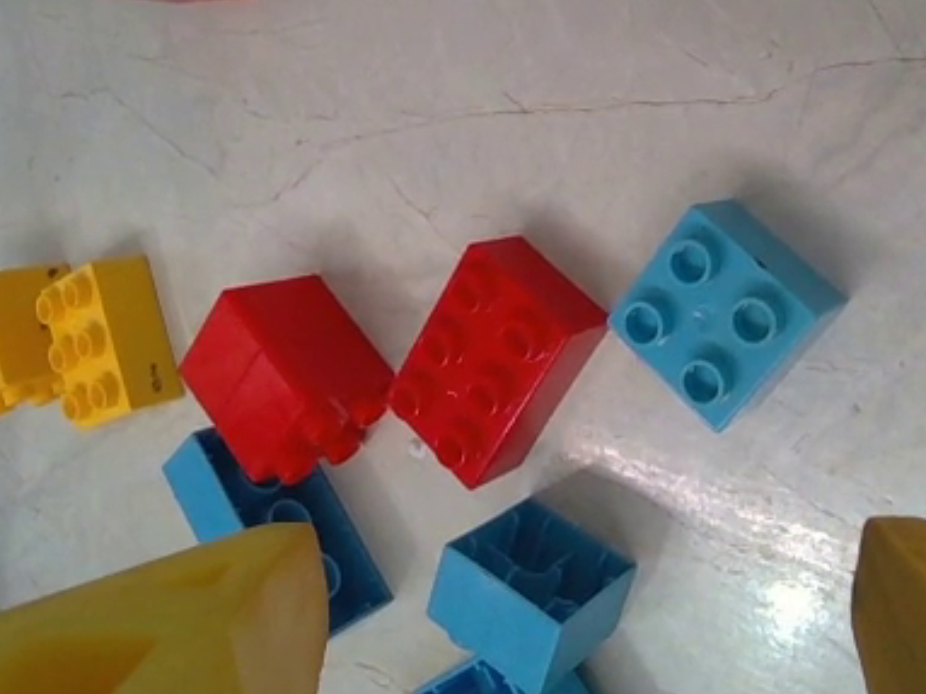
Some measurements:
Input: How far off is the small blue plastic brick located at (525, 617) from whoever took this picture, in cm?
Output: Estimated at 19.4 centimetres.
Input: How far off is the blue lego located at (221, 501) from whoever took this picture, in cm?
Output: Estimated at 24.4 centimetres.
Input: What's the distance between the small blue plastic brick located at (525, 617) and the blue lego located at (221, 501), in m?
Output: About 0.096 metres.
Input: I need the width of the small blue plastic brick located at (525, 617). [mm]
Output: Something like 39 millimetres.
